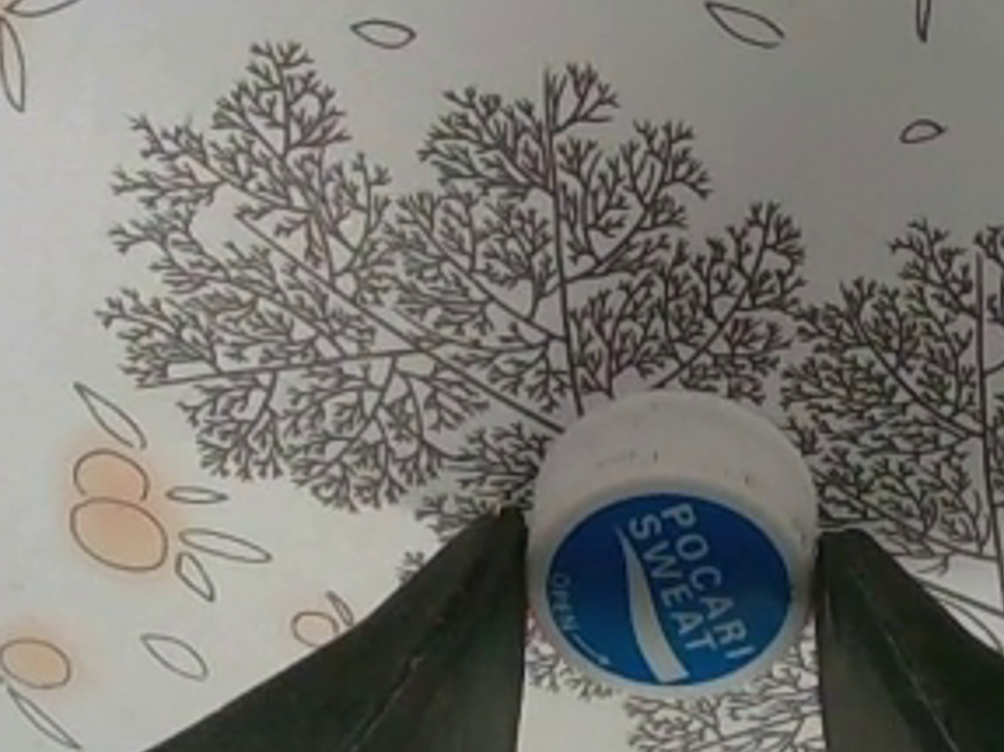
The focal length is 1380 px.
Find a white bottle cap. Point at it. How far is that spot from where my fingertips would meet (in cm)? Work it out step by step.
Where the fingertips would meet: pixel (669, 549), depth: about 14.9 cm
White bottle cap: pixel (673, 501), depth: about 13.5 cm
Forward = object depth - fingertip depth = 13.5 - 14.9 = -1.4 cm
Right of the fingertips: about 0.1 cm
Down from the fingertips: about -0.7 cm
Total distance = sqrt(forward^2 + right^2 + down^2) = sqrt((-1.4)^2 + 0.1^2 + (-0.7)^2) = 1.6 cm
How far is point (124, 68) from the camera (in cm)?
12.9
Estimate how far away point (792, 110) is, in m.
0.128
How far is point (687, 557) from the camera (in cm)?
13.7
